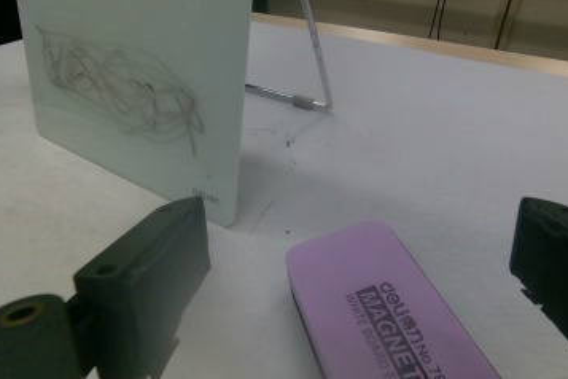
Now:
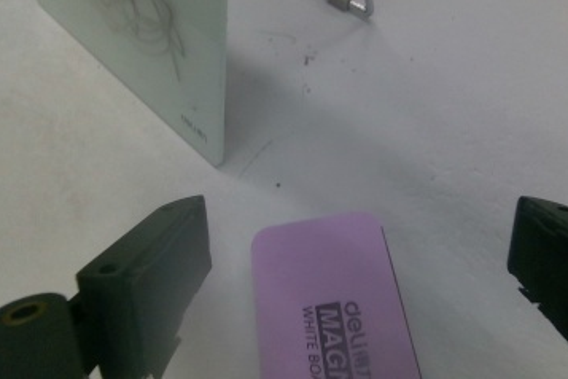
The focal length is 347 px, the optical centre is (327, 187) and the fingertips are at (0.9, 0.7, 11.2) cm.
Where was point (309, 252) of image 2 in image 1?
[337, 254]
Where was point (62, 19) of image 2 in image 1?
[66, 141]
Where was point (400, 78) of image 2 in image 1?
[366, 145]
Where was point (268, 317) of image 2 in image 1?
[315, 310]
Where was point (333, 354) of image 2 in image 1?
[383, 325]
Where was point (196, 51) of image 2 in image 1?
[216, 124]
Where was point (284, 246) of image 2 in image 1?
[314, 254]
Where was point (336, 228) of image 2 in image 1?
[355, 234]
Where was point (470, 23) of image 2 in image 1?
[406, 105]
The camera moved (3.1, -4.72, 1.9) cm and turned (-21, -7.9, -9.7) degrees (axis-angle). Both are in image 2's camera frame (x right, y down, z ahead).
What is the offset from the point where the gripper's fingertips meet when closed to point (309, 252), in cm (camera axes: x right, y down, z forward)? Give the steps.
Same point in image 1: (337, 254)
Lens distortion: small
With the camera's turn undone = (337, 254) rotated by (21, 7.9, 9.7) degrees = (385, 131)
Parallax in y = 131 - 252 = -121 px
Pixels from centre = 131 - 187 = -56 px
Depth = (focal length × move down - pixels from centre × move ahead) / parallax = (347 × (-4.72) - (-56) × 1.9) / (-121) = (-1637.84 - (-106.4)) / (-121) = -1531.44 / (-121) = 12.7 cm
Right of the camera = (x - centre x) × depth / focal length = (309 - 327) × 12.7 / 347 = -0.7 cm
Down from the camera = (y - centre y) × depth / focal length = (252 - 187) × 12.7 / 347 = 2.4 cm
From the fingertips = (right, down, depth) - fingertips = (-0.7, 2.4, 12.7) - (0.9, 0.7, 11.2) = (-1.6, 1.7, 1.5) cm
If I closed now, would that point be between the fingertips? no
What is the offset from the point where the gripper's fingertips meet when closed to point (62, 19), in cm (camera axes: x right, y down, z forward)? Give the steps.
Same point in image 1: (66, 141)
Lens distortion: small
With the camera's turn undone = (66, 141) rotated by (21, 7.9, 9.7) degrees = (126, -34)
Parallax in x = 126 - 62 = 64 px
Pixels from centre = 126 - 327 = -201 px
Depth = (focal length × move right - pixels from centre × move ahead) / parallax = (347 × 3.1 - (-201) × 1.9) / 64 = (1075.7 - (-381.9)) / 64 = 1457.6 / 64 = 22.8 cm
Right of the camera ≈ -17.6 cm
Down from the camera ≈ -11.1 cm
From the fingertips = (right, down, depth) - fingertips = (-17.6, -11.1, 22.8) - (0.9, 0.7, 11.2) = (-18.5, -11.8, 11.6) cm
If I closed now, would that point be between the fingertips? no
